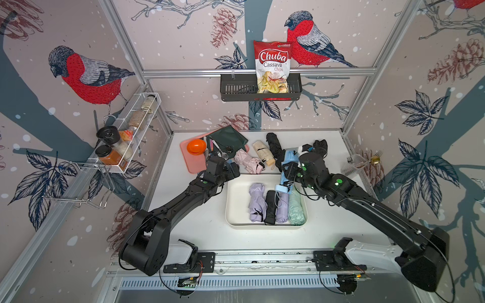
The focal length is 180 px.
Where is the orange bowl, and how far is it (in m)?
(196, 147), 1.091 m
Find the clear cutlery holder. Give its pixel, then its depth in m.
(356, 164), 0.984 m
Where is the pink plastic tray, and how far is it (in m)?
(193, 163), 1.076 m
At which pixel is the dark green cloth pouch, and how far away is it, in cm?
(228, 136), 119.6 cm
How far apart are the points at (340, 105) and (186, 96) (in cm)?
95.7
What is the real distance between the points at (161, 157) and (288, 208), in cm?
83.1
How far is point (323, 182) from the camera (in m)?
0.564
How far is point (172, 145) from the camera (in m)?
1.168
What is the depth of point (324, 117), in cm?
123.0
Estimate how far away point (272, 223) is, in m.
0.838
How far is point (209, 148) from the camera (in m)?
1.128
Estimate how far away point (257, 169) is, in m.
0.986
